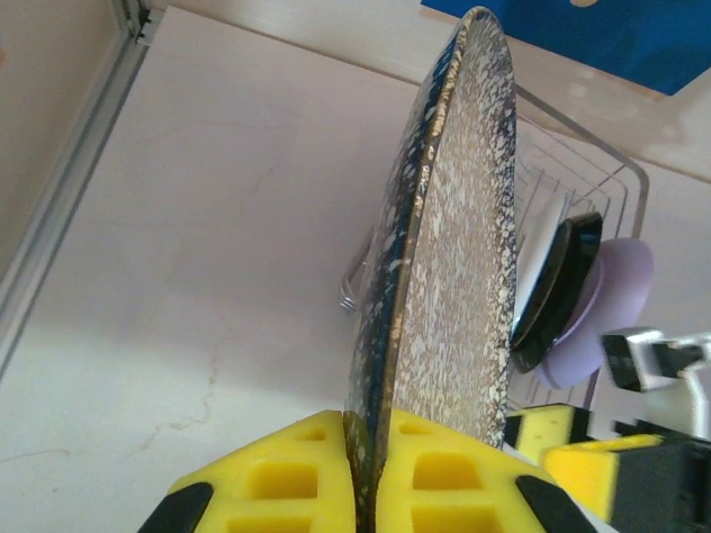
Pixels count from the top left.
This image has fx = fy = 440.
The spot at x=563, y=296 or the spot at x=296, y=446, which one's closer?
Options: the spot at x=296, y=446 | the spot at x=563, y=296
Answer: the spot at x=296, y=446
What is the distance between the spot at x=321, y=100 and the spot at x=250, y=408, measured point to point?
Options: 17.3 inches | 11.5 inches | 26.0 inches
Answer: 17.3 inches
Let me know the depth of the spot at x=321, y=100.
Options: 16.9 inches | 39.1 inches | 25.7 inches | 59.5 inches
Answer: 25.7 inches
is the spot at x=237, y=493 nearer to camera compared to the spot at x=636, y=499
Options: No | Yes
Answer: Yes
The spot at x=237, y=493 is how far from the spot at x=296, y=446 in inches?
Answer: 0.6 inches
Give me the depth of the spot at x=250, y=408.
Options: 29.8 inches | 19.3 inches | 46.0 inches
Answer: 19.3 inches
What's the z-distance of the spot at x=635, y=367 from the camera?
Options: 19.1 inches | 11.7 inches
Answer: 11.7 inches
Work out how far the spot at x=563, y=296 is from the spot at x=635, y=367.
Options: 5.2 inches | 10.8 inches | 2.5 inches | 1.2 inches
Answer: 5.2 inches
